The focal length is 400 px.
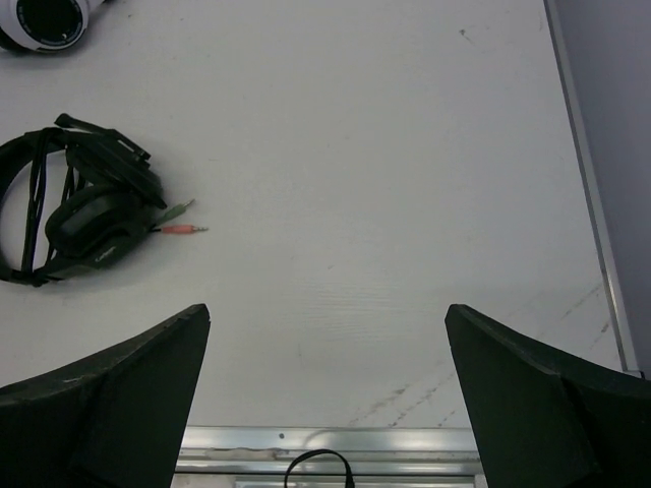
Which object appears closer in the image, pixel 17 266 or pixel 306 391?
pixel 306 391

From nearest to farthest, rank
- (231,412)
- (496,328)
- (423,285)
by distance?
(496,328) → (231,412) → (423,285)

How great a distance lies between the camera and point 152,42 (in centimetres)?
49.8

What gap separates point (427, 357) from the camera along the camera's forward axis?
0.369m

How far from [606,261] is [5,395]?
0.470 meters

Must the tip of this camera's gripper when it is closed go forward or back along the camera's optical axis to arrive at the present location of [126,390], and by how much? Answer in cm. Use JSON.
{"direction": "back", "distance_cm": 6.0}

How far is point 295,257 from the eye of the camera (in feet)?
1.321

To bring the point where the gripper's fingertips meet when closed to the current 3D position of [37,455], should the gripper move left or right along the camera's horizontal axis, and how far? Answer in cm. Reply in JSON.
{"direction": "left", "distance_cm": 4.4}

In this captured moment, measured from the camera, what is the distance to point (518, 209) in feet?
1.349

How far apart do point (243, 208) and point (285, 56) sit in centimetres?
20.4

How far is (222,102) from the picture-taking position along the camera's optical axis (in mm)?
465

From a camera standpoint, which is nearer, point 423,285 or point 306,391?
point 306,391

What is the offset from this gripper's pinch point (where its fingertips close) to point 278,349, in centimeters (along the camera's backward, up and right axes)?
(-22.7, -7.3, -4.7)

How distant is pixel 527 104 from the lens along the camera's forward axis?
450 mm

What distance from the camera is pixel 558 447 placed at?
77 mm

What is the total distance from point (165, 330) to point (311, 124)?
0.376m

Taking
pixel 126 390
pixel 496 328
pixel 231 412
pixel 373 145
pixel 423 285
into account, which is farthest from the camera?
pixel 373 145

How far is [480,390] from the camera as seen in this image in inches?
4.54

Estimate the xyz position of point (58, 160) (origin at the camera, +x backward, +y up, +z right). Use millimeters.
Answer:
(-449, 98, -309)

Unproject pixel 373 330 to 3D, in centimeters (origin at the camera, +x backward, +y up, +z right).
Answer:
(-37.8, -7.9, 4.1)

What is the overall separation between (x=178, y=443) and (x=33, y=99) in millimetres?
531

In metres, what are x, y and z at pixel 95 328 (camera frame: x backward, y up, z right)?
(-0.387, -0.080, -0.230)

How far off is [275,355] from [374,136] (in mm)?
255

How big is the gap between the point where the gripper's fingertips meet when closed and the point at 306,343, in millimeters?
239

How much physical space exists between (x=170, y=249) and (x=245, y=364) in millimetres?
142

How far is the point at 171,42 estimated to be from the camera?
1.631 feet

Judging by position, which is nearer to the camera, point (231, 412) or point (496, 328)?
point (496, 328)
